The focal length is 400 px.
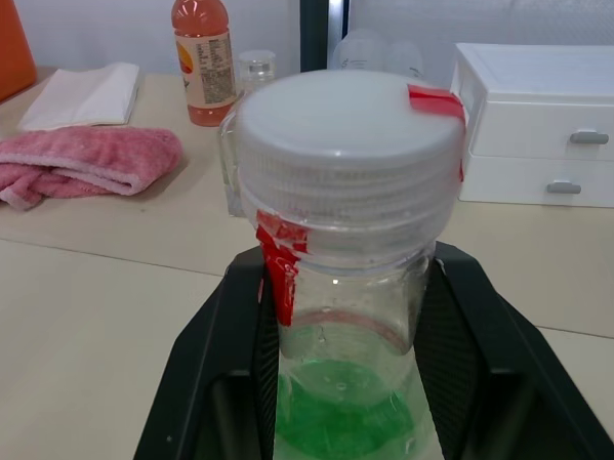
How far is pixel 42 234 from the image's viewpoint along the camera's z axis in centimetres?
33.8

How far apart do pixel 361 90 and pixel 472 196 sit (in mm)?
328

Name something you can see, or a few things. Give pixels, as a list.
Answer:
- white cap (349, 148)

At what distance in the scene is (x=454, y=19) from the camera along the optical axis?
0.637 meters

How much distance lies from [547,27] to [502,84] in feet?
1.372

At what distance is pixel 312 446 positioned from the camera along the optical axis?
0.100 meters

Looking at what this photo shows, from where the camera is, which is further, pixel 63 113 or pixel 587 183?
pixel 63 113

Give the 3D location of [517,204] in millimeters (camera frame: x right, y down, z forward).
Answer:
(193, -24, 369)

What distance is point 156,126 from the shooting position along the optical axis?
49.2cm

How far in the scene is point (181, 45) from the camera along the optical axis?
1.440 ft

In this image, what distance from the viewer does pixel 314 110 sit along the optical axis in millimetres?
66

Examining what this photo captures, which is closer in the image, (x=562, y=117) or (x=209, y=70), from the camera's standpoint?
(x=562, y=117)

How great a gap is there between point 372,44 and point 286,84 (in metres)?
0.398

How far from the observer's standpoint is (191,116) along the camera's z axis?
49.3cm

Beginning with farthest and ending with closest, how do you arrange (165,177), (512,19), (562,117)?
(512,19)
(165,177)
(562,117)

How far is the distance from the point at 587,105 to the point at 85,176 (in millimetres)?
428

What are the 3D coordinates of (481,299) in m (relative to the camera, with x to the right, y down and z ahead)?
(0.028, 0.011, 0.066)

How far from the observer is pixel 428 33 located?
0.658 meters
